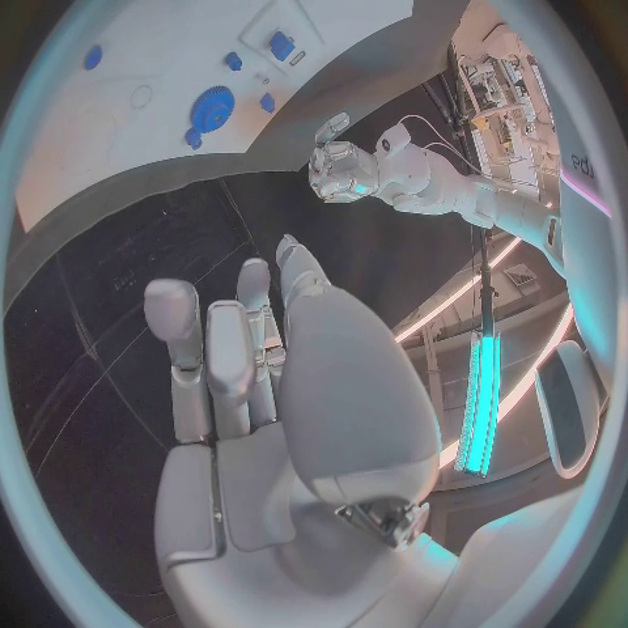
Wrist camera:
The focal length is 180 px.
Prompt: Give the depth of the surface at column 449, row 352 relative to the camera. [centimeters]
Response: 238.1 cm.

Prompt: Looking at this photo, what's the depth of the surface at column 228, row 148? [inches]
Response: 10.4 in.

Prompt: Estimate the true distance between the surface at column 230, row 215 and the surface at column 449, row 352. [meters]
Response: 3.328 m.

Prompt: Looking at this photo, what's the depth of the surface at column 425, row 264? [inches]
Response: 41.8 in.

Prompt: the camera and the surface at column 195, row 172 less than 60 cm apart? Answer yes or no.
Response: Yes.

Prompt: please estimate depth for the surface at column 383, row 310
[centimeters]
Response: 116.8 cm.

